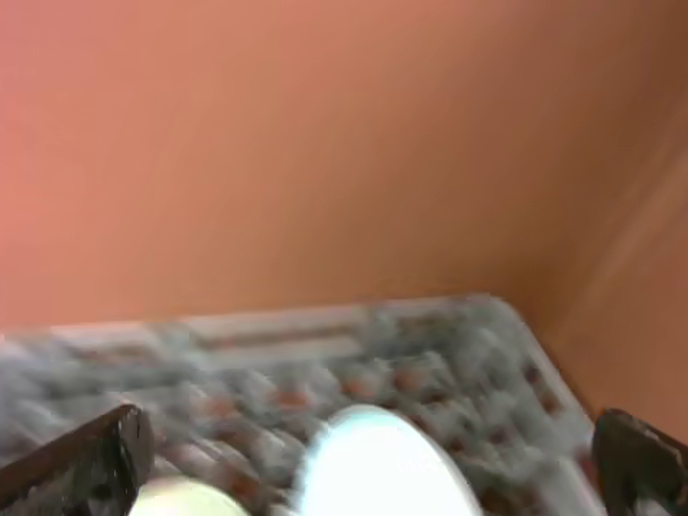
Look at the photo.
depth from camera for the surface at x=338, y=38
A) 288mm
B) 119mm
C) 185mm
A) 288mm
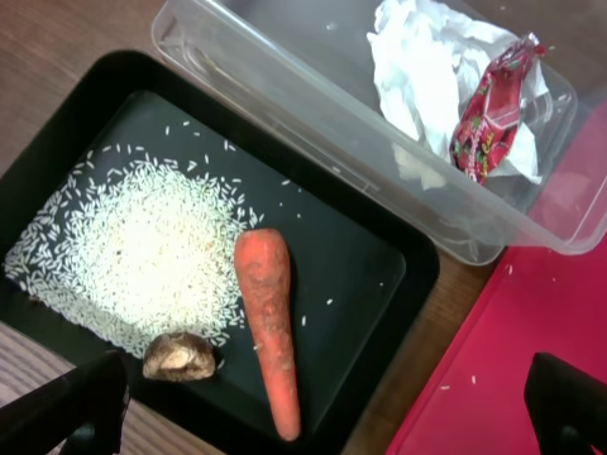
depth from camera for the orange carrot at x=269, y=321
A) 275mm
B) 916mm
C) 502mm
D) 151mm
A) 275mm
